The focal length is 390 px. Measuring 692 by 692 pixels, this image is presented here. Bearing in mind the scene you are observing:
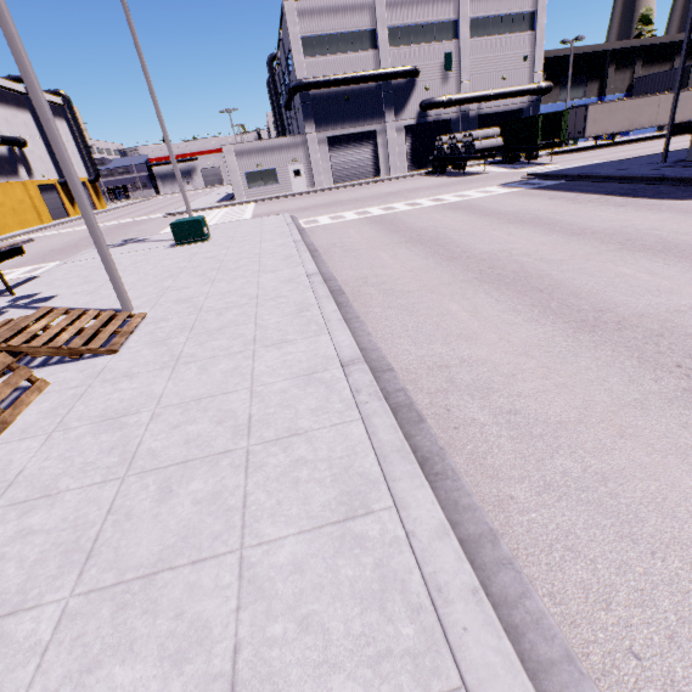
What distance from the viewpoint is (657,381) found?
14.7 ft

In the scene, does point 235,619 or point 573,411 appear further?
point 573,411

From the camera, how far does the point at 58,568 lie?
3.17 m

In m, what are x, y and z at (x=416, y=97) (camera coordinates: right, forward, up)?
(7.00, 38.23, 24.48)

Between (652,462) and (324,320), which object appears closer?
(652,462)

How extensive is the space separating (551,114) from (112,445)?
38.6 meters

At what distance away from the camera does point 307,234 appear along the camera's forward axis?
1679cm

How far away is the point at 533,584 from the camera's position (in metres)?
2.71

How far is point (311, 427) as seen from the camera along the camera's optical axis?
429 centimetres

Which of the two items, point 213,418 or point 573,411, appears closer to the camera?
point 573,411

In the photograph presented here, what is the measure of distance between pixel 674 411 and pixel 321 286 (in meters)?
6.65

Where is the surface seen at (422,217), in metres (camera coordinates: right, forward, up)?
(3.37, 16.92, 5.64)

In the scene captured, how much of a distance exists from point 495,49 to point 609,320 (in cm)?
4402

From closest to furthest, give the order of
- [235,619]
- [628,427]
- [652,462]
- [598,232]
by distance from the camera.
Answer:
1. [235,619]
2. [652,462]
3. [628,427]
4. [598,232]

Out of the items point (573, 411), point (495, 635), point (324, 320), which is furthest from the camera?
point (324, 320)

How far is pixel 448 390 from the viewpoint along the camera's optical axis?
497cm

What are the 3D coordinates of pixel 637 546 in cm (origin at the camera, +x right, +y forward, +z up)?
(217, 282, -149)

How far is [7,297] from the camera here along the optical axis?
1299cm

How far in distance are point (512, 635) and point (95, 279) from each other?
1534cm

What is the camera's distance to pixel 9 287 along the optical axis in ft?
42.6

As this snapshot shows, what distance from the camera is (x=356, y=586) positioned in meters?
2.63

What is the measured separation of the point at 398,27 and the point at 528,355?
42312 millimetres

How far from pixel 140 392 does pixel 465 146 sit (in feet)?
109
